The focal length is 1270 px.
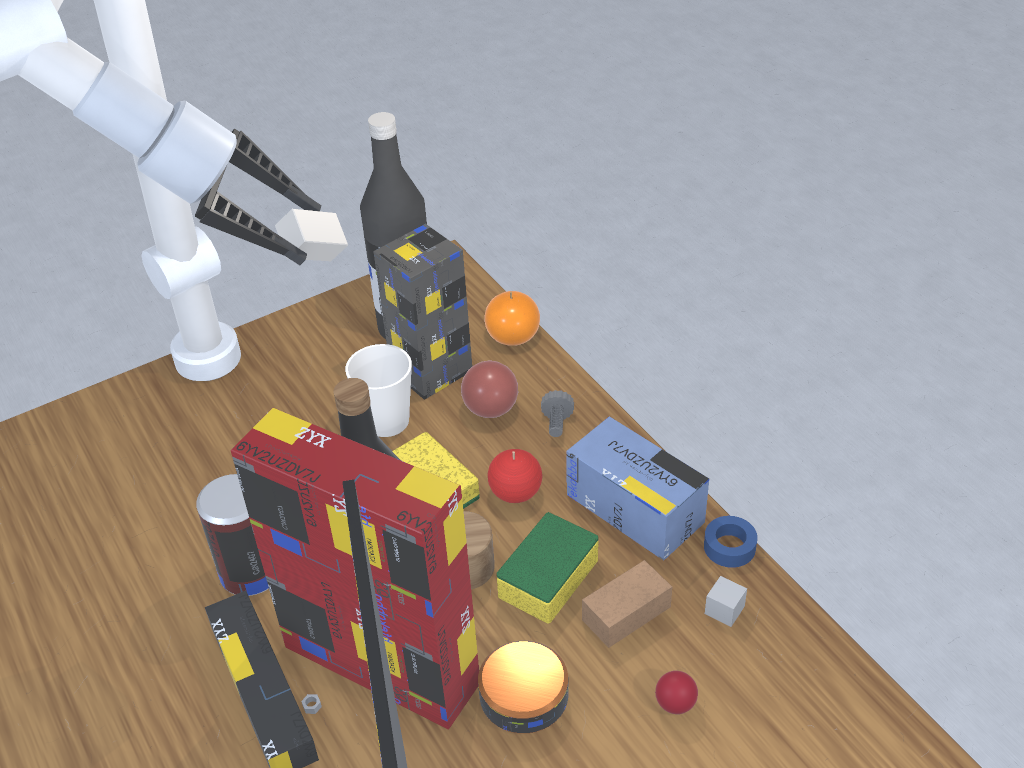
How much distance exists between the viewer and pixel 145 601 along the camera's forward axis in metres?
1.312

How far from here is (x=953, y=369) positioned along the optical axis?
107.03 inches

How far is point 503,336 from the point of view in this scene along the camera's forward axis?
5.063 ft

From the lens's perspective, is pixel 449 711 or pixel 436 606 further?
pixel 449 711

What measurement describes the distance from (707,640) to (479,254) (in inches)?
75.85

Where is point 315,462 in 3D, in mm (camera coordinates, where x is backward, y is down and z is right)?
(-1051, 65, -163)

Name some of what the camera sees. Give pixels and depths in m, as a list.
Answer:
- nut (311, 699): 1.215 m
- box (626, 603): 1.244 m

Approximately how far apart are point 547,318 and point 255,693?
5.881 ft

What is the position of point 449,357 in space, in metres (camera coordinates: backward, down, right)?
(-1.501, -0.031, -0.074)

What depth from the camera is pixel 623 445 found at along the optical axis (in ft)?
4.421

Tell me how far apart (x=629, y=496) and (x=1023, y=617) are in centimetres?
127.0

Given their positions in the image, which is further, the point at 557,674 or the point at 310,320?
the point at 310,320

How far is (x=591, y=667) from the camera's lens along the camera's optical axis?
4.047ft

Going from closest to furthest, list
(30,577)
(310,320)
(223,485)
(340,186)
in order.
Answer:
(223,485) → (30,577) → (310,320) → (340,186)

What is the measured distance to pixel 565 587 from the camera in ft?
4.166

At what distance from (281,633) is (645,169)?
7.416 feet

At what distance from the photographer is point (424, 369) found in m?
1.482

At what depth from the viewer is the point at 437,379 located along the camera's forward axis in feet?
4.946
